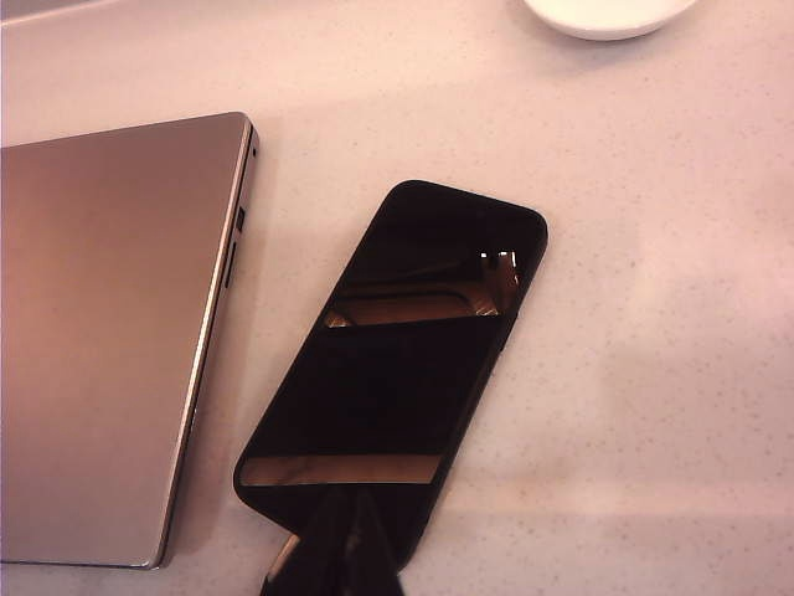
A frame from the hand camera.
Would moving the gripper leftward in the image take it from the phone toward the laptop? yes
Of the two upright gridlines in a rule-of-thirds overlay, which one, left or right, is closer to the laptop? left
